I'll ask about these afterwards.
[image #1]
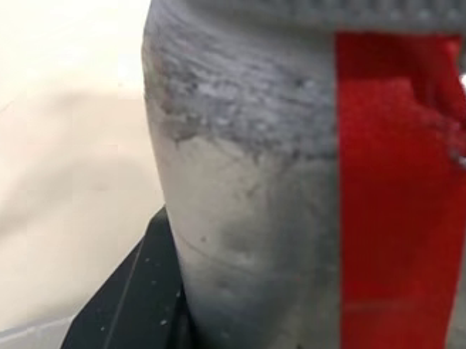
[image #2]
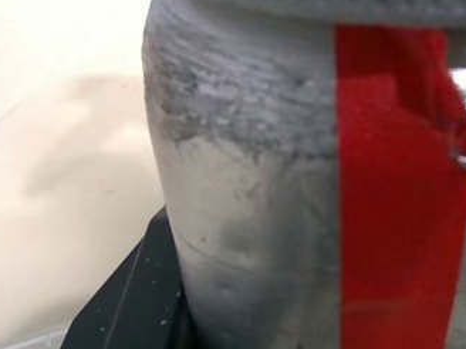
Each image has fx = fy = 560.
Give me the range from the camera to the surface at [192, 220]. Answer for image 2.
Depth: 2.3 inches.
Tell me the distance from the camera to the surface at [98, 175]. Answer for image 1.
Approximately 12.4 inches.
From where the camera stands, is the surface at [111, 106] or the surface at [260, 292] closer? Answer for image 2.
The surface at [260, 292], it seems.
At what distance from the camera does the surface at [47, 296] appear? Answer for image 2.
Looks like 9.8 inches.
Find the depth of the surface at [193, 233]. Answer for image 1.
I'd say 2.3 inches.
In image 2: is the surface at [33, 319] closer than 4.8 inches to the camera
No
